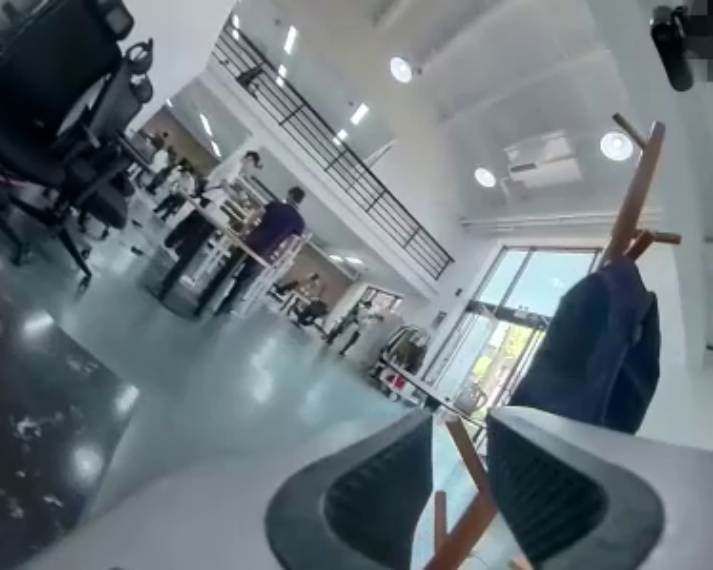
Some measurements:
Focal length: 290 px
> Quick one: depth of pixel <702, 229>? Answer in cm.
109.9 centimeters
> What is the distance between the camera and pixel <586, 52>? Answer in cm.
268.2 centimeters
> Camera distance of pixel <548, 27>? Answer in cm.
288.2 centimeters
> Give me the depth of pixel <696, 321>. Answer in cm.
150.6 centimeters
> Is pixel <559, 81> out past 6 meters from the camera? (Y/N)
N
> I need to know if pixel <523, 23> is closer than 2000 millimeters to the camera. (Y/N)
N
